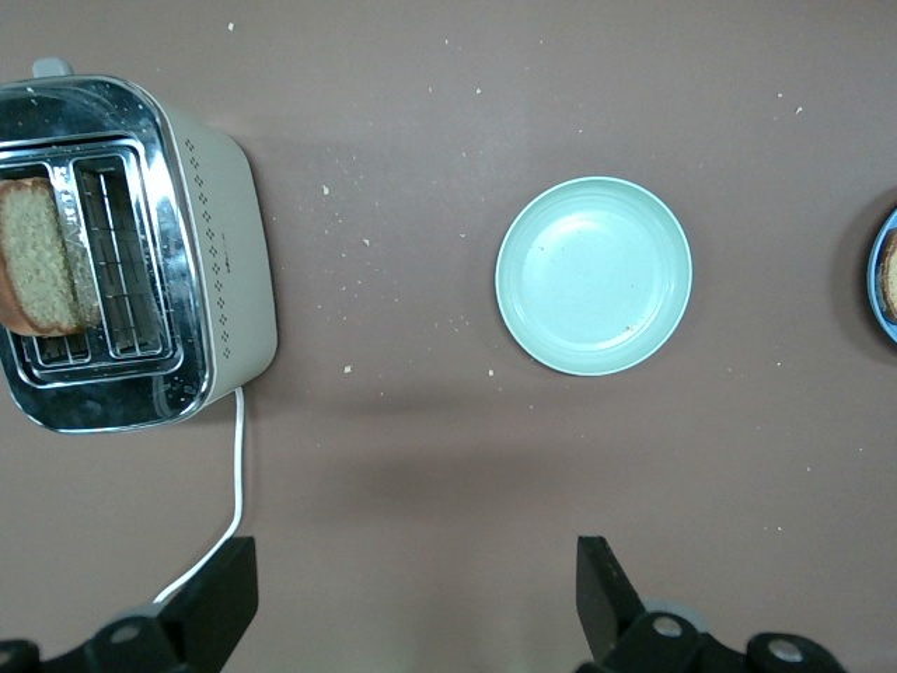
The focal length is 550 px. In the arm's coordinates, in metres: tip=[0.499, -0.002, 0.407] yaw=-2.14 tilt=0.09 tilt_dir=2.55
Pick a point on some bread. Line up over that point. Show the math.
Bread: at (42, 304)
Where the gripper would land: (443, 333)
Gap right in the image: about -0.261 m
Gap up in the image: about 0.057 m
Image right, in the arm's axes = (cos(yaw), sin(yaw)) = (cos(-2.14), sin(-2.14)) = (-0.539, -0.842)
Image up, in the arm's axes = (-sin(yaw), cos(yaw)) = (0.842, -0.539)
Move = gap right * image right + gap up * image up = -0.261 * (-0.539, -0.842) + 0.057 * (0.842, -0.539) = (0.189, 0.189) m
Goal = tip + move = (0.499, -0.002) + (0.189, 0.189) = (0.688, 0.187) m
Distance to move = sqrt(0.189^2 + 0.189^2) = 0.267 m
Lined up before moving (within 0.02 m)? 0.267 >= 0.02, so no
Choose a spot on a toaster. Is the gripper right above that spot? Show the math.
Toaster: at (157, 202)
Where the gripper would land: (443, 333)
Gap right in the image: about -0.191 m
Gap up in the image: about 0.124 m
Image right, in the arm's axes = (cos(yaw), sin(yaw)) = (cos(-2.14), sin(-2.14)) = (-0.539, -0.842)
Image up, in the arm's axes = (-sin(yaw), cos(yaw)) = (0.842, -0.539)
Move = gap right * image right + gap up * image up = -0.191 * (-0.539, -0.842) + 0.124 * (0.842, -0.539) = (0.207, 0.094) m
Goal = tip + move = (0.499, -0.002) + (0.207, 0.094) = (0.706, 0.092) m
Distance to move = sqrt(0.207^2 + 0.094^2) = 0.227 m
Lined up (within 0.02 m)? 0.227 >= 0.02, so no
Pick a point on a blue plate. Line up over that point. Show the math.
Blue plate: at (593, 272)
Where the gripper would land: (443, 333)
Gap right in the image: about 0.155 m
Gap up in the image: about 0.060 m
Image right, in the arm's axes = (cos(yaw), sin(yaw)) = (cos(-2.14), sin(-2.14)) = (-0.539, -0.842)
Image up, in the arm's axes = (-sin(yaw), cos(yaw)) = (0.842, -0.539)
Move = gap right * image right + gap up * image up = 0.155 * (-0.539, -0.842) + 0.060 * (0.842, -0.539) = (-0.033, -0.163) m
Goal = tip + move = (0.499, -0.002) + (-0.033, -0.163) = (0.466, -0.165) m
Distance to move = sqrt((-0.033)^2 + (-0.163)^2) = 0.166 m
Lined up before moving (within 0.02 m)? 0.166 >= 0.02, so no
